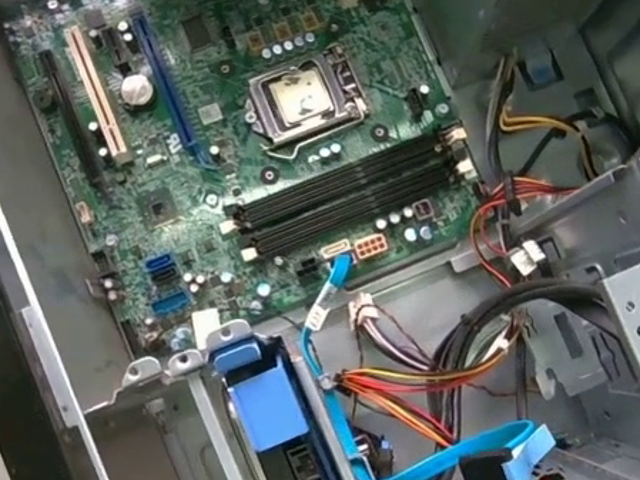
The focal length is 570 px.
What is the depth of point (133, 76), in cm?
35.0
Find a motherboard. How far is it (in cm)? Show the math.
Position in the image: (250, 124)
Edge pixels: (65, 188), (433, 61)
Span in the image = sqrt((433 - 65)^2 + (188 - 61)^2) = 389 px
Actual span: about 24.7 cm
Distance = focal length * actual span / span in the image = 570 * 24.7 / 389 = 36.2 cm
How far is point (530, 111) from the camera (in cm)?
37.5
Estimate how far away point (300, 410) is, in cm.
20.8
